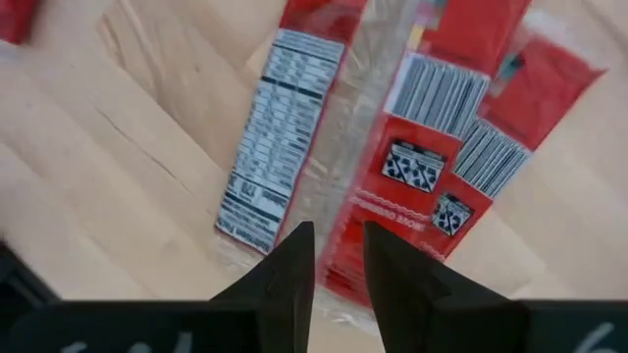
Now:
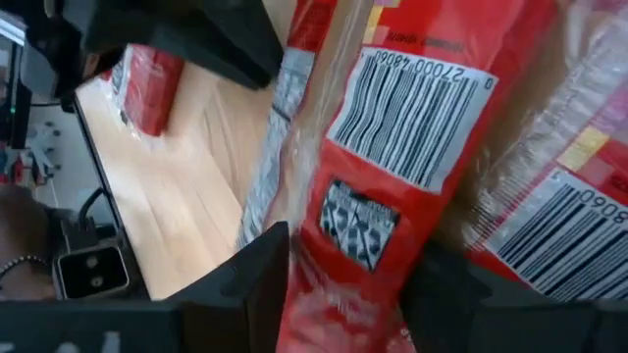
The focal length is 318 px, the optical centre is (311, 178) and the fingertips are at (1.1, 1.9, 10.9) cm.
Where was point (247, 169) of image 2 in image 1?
[181, 78]
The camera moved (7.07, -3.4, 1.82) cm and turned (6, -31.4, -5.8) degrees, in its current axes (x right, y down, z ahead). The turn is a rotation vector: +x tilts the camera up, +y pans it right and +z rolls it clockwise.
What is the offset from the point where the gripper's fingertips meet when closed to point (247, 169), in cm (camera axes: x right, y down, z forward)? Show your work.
In image 1: (181, 78)
Lens distortion: small
Without the rotation = (181, 78) rotated by (-6, 31.4, 5.8) degrees = (371, 116)
Parallax in x = 371 - 247 = 124 px
Pixels from centre = 371 - 311 = 60 px
Depth = (focal length * move right - pixels from centre * move ahead) / parallax = (318 * 7.07 - 60 * 1.82) / 124 = (2248.26 - 109.2) / 124 = 2139.06 / 124 = 17.3 cm
Right of the camera = (x - centre x) * depth / focal length = (247 - 311) * 17.3 / 318 = -3.5 cm
Down from the camera = (y - centre y) * depth / focal length = (169 - 178) * 17.3 / 318 = -0.5 cm
Offset = (right, down, depth) - fingertips = (-3.5, -0.5, 17.3) - (1.1, 1.9, 10.9) = (-4.6, -2.4, 6.4) cm
If I closed now, would that point be between the fingertips? no
